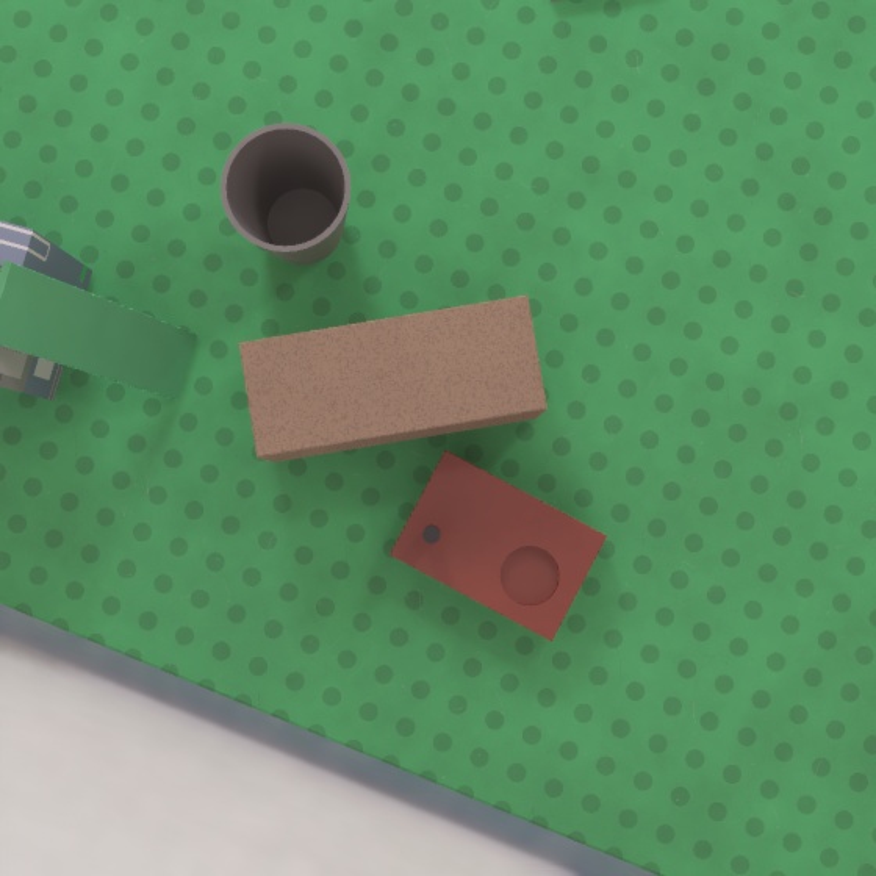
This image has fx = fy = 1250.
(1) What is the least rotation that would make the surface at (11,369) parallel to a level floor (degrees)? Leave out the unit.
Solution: 90
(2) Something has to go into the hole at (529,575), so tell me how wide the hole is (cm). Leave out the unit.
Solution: 3.4
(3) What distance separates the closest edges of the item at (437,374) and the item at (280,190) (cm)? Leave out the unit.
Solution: 4.2
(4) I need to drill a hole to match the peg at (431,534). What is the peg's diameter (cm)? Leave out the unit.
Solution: 1.0
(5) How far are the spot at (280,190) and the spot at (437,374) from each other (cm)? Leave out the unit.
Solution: 16.0
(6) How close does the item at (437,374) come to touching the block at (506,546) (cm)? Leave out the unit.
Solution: 1.0
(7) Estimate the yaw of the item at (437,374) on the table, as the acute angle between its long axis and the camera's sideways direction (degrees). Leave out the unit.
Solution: 9
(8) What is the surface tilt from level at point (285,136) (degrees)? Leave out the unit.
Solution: 82
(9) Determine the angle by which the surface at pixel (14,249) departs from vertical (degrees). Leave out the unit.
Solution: 90
